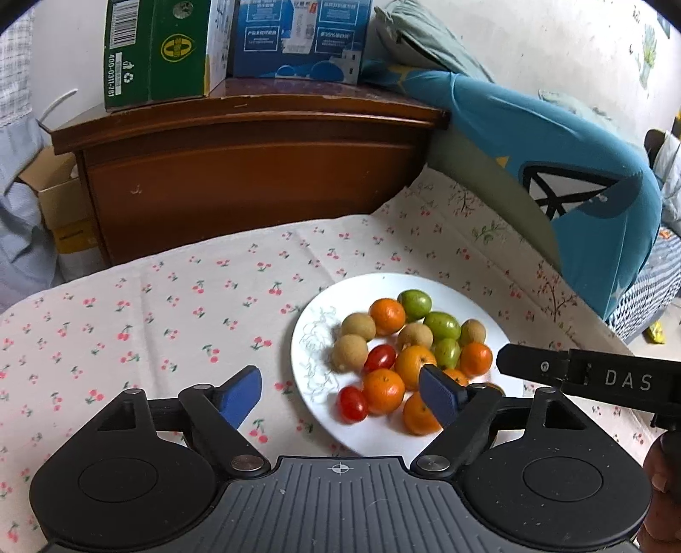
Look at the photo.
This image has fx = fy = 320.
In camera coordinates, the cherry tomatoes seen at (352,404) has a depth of 20 centimeters.
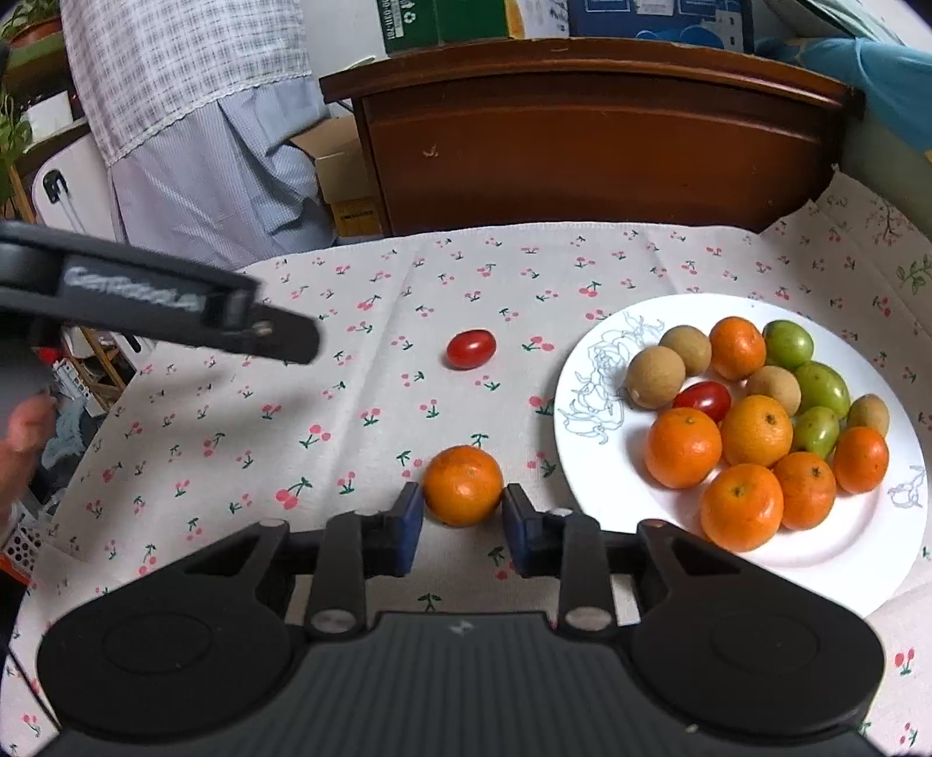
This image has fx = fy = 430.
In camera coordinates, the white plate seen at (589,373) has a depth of 20 centimeters.
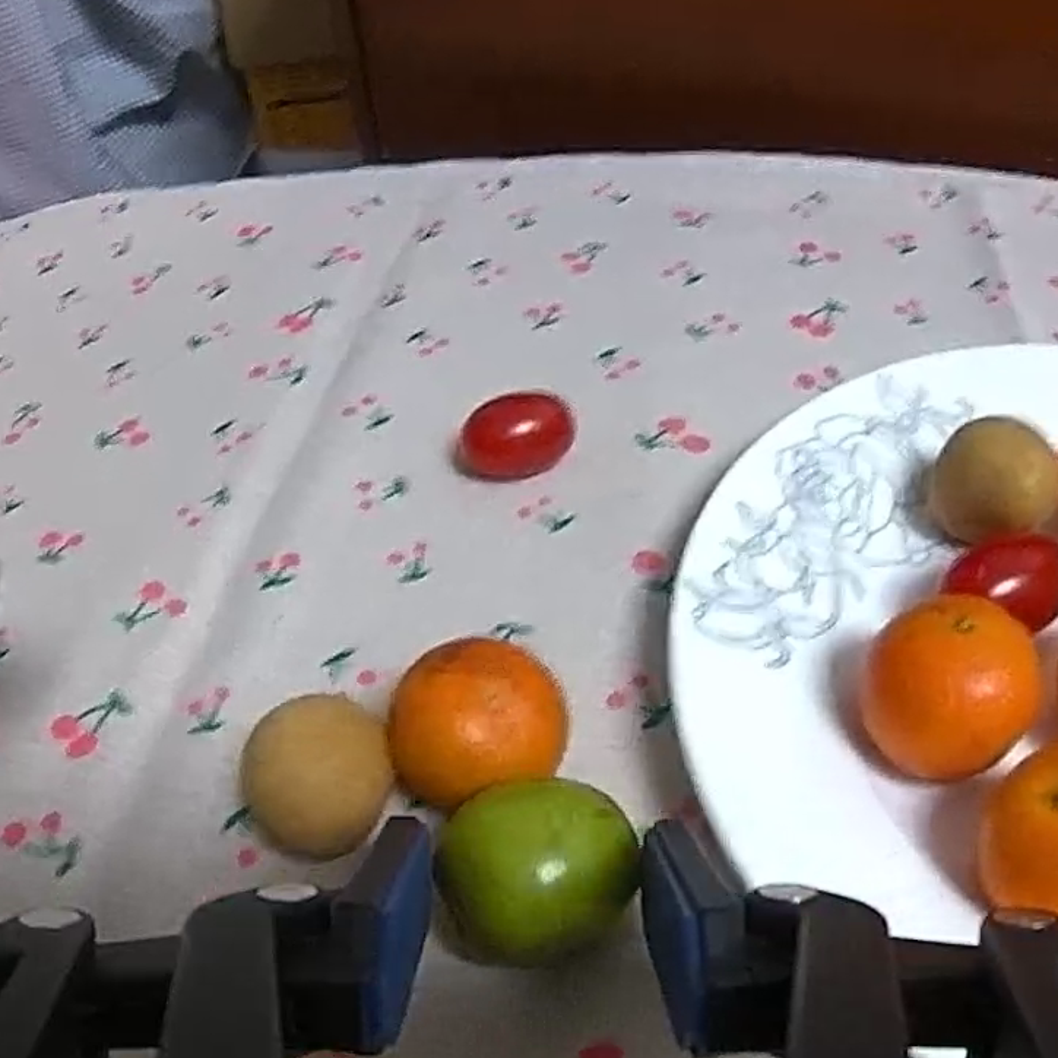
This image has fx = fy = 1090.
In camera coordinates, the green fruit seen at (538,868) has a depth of 14 centimeters.
